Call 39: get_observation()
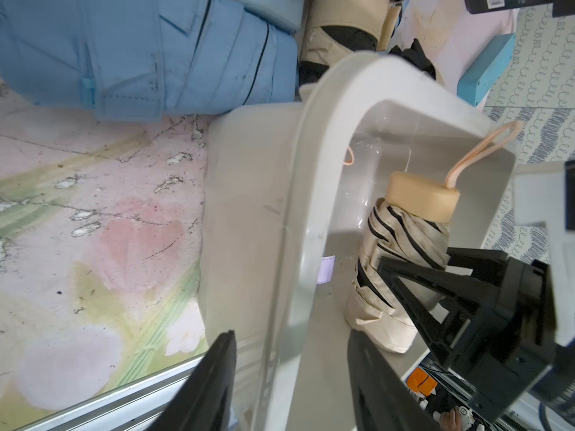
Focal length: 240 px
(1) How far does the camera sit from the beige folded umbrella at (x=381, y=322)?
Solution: about 23.2 cm
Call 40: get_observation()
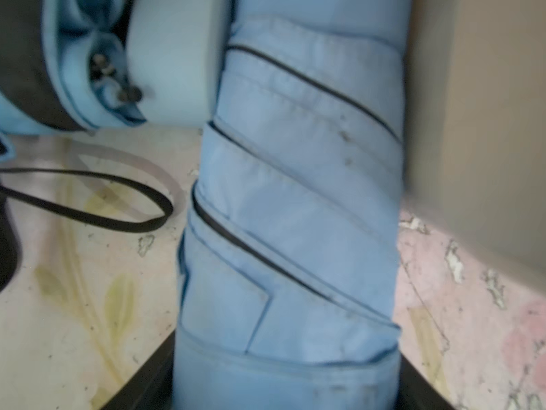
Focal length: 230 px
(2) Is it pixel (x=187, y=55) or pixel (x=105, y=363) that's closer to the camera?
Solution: pixel (x=187, y=55)
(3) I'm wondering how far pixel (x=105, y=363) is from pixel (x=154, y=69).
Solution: about 11.5 cm
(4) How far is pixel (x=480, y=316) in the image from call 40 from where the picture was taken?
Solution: about 9.7 cm
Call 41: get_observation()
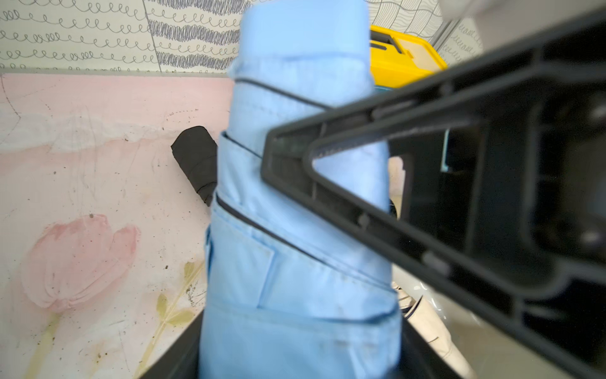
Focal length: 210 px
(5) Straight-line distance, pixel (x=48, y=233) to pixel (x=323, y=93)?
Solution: about 38.8 cm
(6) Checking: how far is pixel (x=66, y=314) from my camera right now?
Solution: about 23.4 cm
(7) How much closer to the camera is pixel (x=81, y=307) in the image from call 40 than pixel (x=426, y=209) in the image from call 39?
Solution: 8.5 cm
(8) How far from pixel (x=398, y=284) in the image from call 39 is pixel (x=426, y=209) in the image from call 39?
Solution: about 6.3 cm
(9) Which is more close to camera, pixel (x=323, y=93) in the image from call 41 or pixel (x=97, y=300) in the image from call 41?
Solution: pixel (x=323, y=93) in the image from call 41
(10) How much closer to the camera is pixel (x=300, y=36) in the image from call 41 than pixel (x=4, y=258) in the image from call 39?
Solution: 7.9 cm
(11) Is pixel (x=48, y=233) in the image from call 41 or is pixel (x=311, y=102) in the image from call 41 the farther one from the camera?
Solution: pixel (x=48, y=233) in the image from call 41
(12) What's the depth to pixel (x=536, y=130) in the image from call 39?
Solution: about 53.6 cm
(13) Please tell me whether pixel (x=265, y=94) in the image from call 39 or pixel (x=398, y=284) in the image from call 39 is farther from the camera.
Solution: pixel (x=398, y=284) in the image from call 39
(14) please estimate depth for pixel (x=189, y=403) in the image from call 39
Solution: about 6.5 cm
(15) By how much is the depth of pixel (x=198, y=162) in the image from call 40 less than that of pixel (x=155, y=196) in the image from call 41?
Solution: 22.8 cm
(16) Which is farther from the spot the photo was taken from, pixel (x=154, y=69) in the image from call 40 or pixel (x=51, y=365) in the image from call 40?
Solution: pixel (x=51, y=365) in the image from call 40
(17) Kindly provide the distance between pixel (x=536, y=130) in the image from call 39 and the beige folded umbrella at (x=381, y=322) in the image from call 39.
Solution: about 63.2 cm
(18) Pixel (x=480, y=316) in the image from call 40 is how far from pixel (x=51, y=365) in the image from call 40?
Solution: about 18.7 cm
